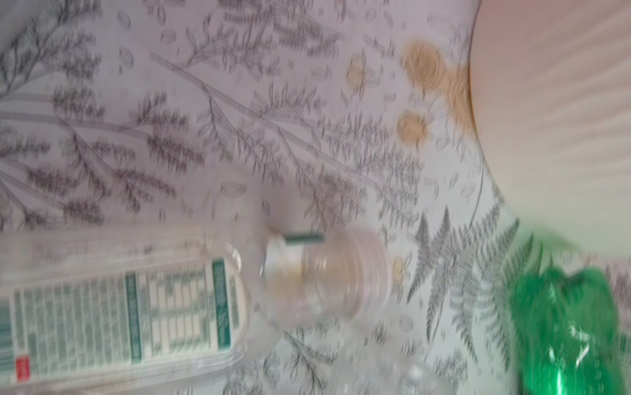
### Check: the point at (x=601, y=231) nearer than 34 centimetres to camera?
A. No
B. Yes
B. Yes

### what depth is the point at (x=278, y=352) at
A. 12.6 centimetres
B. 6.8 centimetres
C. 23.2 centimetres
C. 23.2 centimetres

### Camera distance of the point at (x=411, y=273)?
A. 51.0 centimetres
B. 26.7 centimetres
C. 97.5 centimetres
B. 26.7 centimetres

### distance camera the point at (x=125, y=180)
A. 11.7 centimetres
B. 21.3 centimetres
B. 21.3 centimetres

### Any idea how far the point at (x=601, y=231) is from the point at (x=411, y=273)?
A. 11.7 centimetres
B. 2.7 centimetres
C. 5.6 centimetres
A. 11.7 centimetres

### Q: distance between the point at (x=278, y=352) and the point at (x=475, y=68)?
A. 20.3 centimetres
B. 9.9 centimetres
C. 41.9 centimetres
A. 20.3 centimetres

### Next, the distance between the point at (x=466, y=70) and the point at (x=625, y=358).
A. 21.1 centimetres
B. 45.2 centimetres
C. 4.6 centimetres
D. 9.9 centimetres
A. 21.1 centimetres

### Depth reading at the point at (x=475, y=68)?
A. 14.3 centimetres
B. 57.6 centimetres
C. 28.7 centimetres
C. 28.7 centimetres

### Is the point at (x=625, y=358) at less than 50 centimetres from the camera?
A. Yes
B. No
A. Yes

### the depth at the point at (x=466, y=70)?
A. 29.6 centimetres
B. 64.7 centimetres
A. 29.6 centimetres

